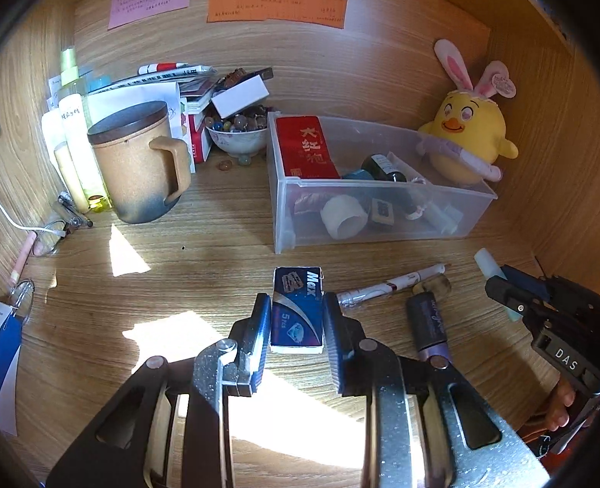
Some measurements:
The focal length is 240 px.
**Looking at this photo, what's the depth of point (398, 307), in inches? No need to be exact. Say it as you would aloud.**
seven inches

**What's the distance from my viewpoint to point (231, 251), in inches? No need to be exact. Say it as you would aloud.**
eight inches

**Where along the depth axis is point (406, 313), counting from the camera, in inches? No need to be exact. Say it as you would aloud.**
seven inches

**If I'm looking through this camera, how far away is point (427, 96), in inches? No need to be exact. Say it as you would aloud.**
fourteen inches

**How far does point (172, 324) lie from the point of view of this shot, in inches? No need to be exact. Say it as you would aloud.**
six inches

